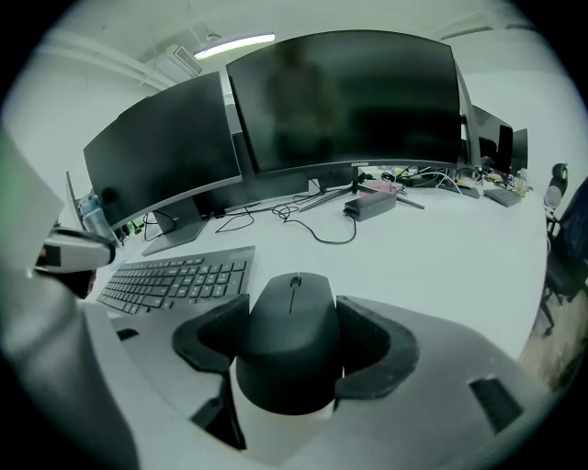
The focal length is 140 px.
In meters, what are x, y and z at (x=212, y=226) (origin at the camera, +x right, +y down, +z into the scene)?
(-0.252, -0.013, 0.398)

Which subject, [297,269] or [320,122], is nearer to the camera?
[297,269]

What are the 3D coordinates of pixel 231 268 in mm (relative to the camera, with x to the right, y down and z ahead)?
(-87, 53, 180)

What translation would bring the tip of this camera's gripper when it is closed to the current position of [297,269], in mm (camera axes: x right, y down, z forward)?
(12, 3, 87)

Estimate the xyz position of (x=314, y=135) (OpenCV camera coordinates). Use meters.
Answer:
(0.054, -0.241, 0.309)

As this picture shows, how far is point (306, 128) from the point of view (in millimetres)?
302

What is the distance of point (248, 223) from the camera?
370mm

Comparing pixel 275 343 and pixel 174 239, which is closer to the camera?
pixel 275 343

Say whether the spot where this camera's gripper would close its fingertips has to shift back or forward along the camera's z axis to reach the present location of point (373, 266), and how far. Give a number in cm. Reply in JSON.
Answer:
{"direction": "forward", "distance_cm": 6.3}

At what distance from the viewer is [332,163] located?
344 mm

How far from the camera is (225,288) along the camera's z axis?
6.05 inches

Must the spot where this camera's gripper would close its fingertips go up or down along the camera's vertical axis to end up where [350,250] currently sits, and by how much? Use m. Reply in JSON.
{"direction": "up", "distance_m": 0.022}

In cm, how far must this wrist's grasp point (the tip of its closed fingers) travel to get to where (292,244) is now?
14.5

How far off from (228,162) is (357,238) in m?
0.365

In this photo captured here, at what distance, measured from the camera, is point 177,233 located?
0.380 meters

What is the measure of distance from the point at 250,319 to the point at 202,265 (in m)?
0.158

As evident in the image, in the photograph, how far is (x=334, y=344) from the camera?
0.066m

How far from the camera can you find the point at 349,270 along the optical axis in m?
0.173

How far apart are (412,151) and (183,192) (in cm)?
63.9

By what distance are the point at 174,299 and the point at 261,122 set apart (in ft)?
1.388

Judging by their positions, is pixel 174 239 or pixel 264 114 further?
pixel 174 239

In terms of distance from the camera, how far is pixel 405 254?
173 millimetres

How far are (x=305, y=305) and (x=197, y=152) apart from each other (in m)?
0.423

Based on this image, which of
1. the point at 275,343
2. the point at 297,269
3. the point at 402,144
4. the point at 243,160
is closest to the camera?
the point at 275,343

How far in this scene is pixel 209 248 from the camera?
285 millimetres

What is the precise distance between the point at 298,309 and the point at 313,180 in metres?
0.461

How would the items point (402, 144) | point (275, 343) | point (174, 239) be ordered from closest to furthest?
1. point (275, 343)
2. point (402, 144)
3. point (174, 239)
